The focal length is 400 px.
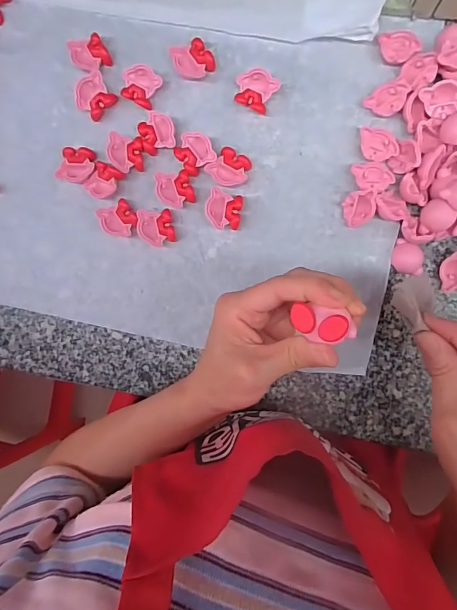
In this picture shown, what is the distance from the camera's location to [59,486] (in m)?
0.30

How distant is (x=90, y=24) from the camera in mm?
386

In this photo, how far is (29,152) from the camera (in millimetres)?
400

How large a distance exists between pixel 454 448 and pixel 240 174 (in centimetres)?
27.5

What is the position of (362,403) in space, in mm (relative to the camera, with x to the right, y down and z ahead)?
(129, 95, 387)

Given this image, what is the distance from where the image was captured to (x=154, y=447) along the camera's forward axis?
0.31 meters

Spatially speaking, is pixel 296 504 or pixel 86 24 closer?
pixel 296 504

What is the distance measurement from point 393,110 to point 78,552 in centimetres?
40.6

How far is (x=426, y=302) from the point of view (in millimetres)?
333

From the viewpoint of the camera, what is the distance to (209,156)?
1.219 feet

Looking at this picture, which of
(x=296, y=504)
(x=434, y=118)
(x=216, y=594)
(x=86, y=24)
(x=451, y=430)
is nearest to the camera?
(x=216, y=594)

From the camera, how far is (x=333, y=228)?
1.235 ft

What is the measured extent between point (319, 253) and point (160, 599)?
29.4 centimetres

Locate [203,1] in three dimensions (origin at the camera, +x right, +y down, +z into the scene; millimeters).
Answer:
(-23, -279, 369)

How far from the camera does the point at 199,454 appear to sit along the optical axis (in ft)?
0.92

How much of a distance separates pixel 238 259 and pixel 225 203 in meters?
0.05

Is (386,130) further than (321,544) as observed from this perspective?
Yes

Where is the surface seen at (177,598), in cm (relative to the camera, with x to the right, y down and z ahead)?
(-2.5, 14.4, 19.6)

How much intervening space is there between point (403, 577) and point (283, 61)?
16.05 inches

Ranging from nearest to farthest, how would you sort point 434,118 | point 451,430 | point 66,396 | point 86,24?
point 451,430, point 434,118, point 86,24, point 66,396

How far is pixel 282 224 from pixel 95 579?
0.30 metres

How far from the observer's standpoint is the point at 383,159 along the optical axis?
0.36 meters

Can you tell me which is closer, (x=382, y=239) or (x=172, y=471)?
(x=172, y=471)
